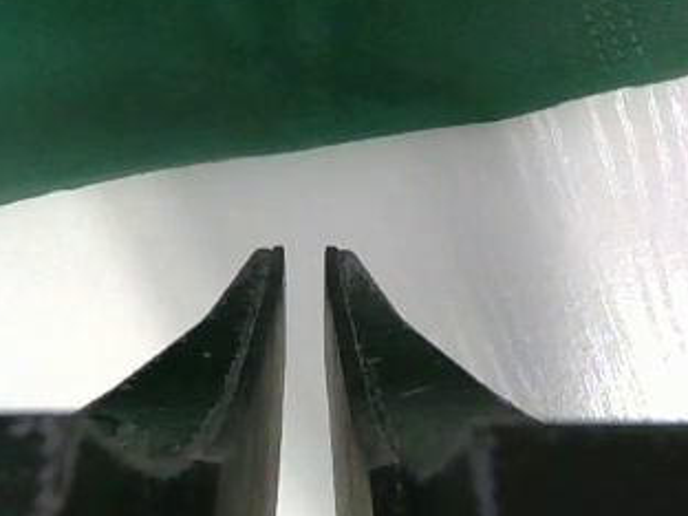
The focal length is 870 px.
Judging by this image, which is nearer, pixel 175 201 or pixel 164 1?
pixel 164 1

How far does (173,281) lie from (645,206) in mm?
110

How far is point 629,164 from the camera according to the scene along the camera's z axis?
16.1 cm

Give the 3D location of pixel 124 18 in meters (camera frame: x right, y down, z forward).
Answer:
(-0.044, -0.048, 0.169)

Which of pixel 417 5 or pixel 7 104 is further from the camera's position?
pixel 7 104

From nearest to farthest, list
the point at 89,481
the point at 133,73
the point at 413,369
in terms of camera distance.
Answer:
1. the point at 89,481
2. the point at 413,369
3. the point at 133,73

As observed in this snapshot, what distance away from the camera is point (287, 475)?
239 millimetres

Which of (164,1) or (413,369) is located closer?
(413,369)

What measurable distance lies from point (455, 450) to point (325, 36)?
0.127 m

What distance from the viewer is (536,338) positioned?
0.624 feet

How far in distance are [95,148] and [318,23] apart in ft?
0.203

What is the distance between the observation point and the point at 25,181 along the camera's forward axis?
19.9 centimetres

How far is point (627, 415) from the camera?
19.5 cm

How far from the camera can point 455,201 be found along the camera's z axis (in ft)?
0.580

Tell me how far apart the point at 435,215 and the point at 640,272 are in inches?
1.65

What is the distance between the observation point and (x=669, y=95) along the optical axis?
153 mm

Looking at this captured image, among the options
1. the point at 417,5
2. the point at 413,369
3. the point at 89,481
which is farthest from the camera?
the point at 417,5

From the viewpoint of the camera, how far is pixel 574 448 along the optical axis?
3.5cm

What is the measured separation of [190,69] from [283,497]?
5.07 inches

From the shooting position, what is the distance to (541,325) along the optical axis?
0.188 metres

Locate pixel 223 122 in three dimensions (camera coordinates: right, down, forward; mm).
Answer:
(-25, -28, 175)

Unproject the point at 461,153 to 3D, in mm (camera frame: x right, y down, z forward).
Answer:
(23, -21, 170)

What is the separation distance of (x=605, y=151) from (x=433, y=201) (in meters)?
0.036
